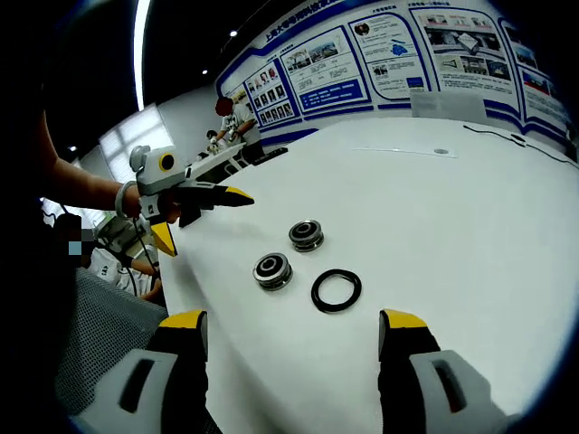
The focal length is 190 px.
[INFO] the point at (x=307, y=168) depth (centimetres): 48.3
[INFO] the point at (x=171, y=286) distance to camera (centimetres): 25.5
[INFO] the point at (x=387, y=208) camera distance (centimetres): 24.4
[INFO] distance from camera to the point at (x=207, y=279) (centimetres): 24.3
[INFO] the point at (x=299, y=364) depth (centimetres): 12.0
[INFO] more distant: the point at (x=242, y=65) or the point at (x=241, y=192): point at (x=242, y=65)
